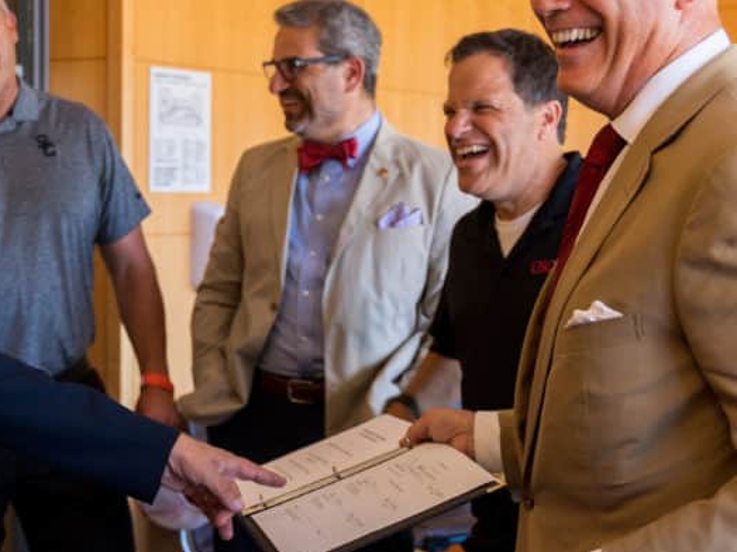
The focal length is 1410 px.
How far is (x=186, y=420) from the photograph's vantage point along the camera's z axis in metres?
4.08

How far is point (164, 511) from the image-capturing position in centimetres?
441

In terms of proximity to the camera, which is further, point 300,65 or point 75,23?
point 75,23

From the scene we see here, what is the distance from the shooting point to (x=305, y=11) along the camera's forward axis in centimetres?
360

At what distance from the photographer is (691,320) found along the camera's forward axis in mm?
1631

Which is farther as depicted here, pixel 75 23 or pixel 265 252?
pixel 75 23

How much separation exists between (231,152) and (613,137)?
10.8 ft

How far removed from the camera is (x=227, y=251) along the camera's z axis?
12.4 ft

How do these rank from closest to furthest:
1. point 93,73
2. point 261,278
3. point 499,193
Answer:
point 499,193 < point 261,278 < point 93,73

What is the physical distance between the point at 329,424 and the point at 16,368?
3.42 ft

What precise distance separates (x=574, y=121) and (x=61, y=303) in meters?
4.64

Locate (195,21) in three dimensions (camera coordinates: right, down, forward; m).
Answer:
(-0.60, -0.89, 4.91)

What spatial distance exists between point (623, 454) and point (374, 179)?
191 cm

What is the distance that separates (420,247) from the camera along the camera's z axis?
139 inches

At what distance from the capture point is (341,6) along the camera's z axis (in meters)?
3.63

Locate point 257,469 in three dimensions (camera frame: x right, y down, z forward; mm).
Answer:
(-196, 341, 2474)

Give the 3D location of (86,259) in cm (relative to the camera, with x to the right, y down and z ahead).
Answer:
(-72, -4, 359)

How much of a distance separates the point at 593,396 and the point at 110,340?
3.13m

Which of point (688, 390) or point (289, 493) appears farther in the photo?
point (289, 493)

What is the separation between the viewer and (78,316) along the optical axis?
3552 millimetres

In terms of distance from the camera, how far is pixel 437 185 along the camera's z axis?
11.7 feet

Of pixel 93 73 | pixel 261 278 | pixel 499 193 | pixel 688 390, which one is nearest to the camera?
pixel 688 390

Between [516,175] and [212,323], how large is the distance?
1.06 meters
